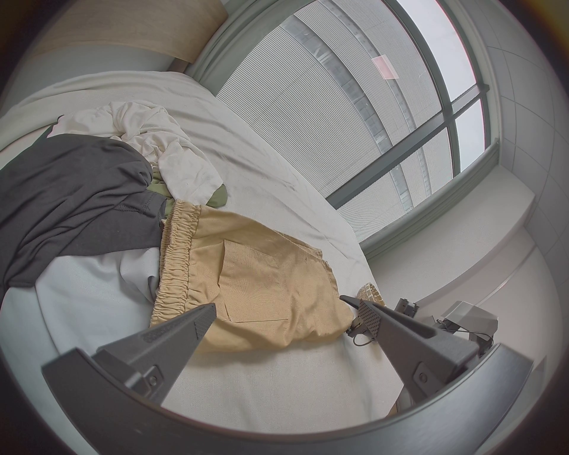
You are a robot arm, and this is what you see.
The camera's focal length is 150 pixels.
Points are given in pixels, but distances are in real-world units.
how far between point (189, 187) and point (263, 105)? Approximately 1024 mm.
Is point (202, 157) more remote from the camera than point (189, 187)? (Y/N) Y.
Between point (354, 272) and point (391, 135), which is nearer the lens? Point (354, 272).
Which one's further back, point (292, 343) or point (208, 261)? Point (292, 343).
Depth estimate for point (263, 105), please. Approximately 891 mm.
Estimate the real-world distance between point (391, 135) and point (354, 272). Approximately 1296 mm.
